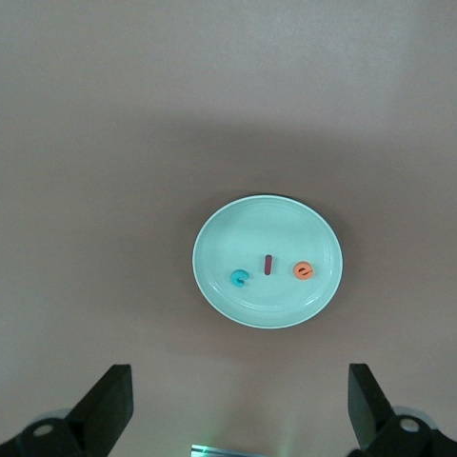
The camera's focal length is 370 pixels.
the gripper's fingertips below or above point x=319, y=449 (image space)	Above.
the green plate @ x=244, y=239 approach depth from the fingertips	334mm.
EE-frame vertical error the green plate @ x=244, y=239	Up: 24mm.
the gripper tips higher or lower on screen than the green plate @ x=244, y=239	Lower.
